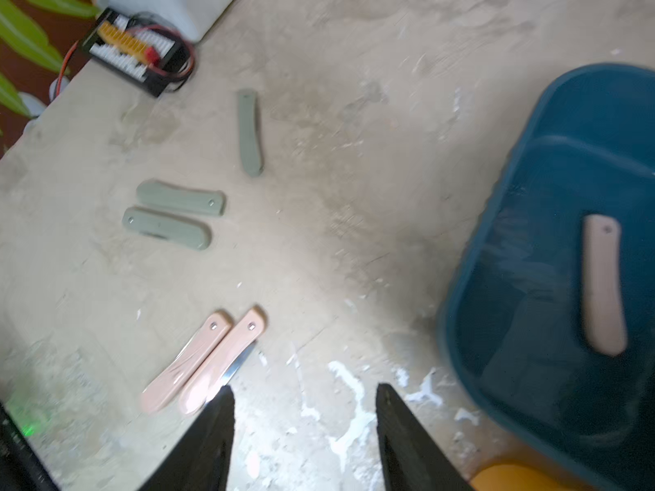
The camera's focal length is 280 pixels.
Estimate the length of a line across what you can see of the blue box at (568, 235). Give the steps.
Physical size: about 23.4 cm
Endpoints: (568, 73), (568, 469)
Apparent size = 469 - 73 = 396 px
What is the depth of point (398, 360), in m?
0.227
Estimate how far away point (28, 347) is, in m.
0.278
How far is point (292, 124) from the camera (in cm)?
29.8
